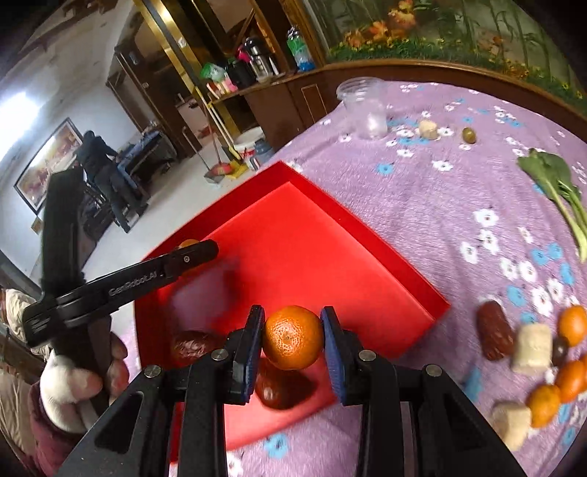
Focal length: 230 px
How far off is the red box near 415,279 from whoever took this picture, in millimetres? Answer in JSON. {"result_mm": 134}
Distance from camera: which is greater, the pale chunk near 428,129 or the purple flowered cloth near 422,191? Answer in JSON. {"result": "pale chunk"}
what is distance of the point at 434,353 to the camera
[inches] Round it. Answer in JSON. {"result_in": 5}
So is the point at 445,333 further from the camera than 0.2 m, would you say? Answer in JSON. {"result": false}
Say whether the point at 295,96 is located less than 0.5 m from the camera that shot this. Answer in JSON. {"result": false}
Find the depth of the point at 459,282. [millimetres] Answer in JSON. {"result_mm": 141}
